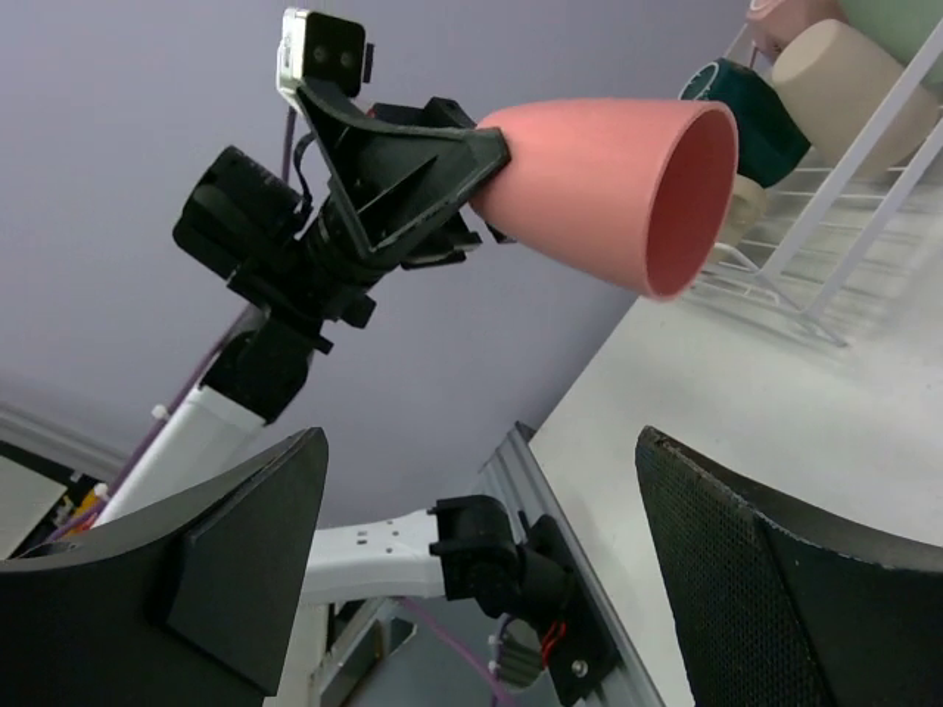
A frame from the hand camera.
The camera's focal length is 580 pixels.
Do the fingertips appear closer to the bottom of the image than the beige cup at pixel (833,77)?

Yes

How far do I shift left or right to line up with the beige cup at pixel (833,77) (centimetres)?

24.7cm to the right

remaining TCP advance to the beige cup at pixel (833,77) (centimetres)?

Around 33.0cm

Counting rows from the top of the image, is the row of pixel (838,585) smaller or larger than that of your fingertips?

Larger

